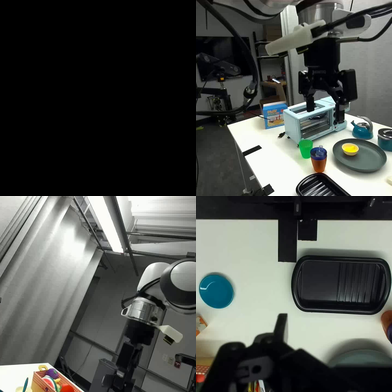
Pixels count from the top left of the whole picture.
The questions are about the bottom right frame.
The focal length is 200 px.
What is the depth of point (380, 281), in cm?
52.6
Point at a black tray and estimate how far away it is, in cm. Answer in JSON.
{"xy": [320, 282], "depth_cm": 54.6}
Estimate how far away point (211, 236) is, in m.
0.529
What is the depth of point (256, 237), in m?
0.524
